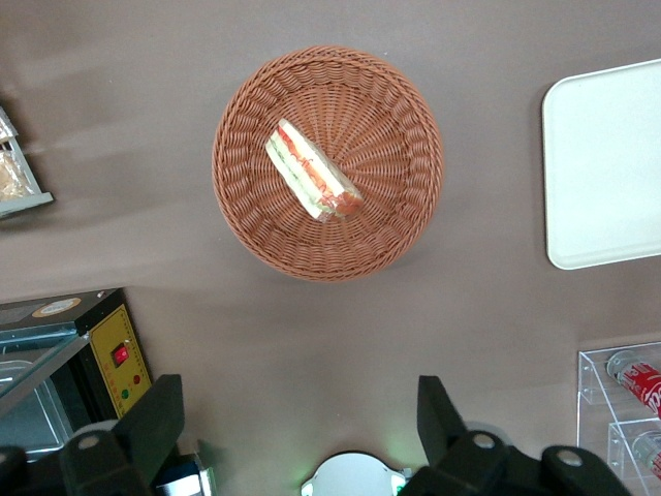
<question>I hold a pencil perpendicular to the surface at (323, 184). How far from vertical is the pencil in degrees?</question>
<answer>roughly 42 deg</answer>
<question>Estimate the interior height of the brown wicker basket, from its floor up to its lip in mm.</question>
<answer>roughly 44 millimeters</answer>
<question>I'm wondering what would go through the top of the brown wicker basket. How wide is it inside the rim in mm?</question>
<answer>roughly 273 millimeters</answer>
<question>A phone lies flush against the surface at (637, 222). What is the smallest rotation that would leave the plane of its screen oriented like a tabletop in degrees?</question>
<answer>roughly 0 deg</answer>
